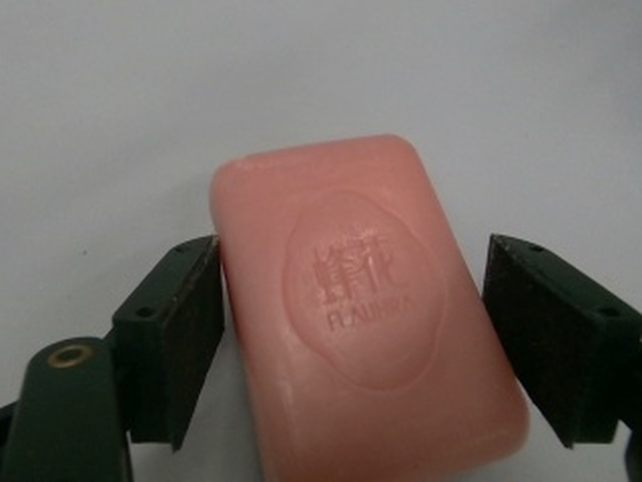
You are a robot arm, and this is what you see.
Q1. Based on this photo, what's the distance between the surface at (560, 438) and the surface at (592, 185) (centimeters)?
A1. 9.9

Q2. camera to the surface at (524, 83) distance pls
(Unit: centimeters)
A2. 15.8

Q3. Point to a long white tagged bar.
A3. Long white tagged bar not found.

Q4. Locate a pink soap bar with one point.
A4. (364, 310)

